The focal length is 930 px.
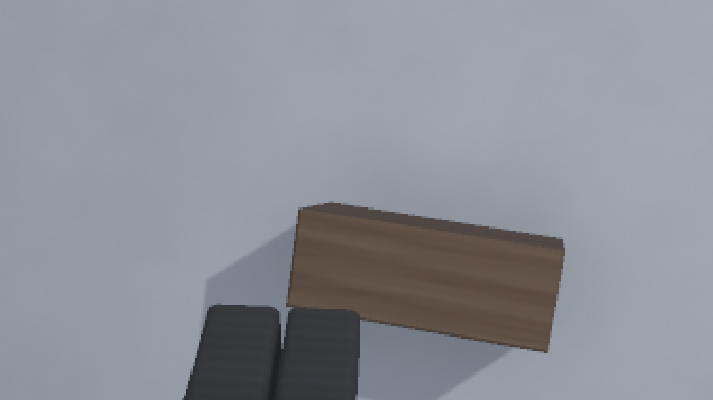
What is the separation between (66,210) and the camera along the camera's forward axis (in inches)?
15.64

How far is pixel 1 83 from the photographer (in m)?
0.401

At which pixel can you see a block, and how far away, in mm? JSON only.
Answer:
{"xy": [428, 274], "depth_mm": 314}

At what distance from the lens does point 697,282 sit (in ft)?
1.141

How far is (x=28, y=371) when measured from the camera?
40.4cm

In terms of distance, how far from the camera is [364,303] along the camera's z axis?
0.319m

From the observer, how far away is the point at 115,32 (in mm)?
389

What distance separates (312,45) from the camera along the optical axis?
37.3 centimetres
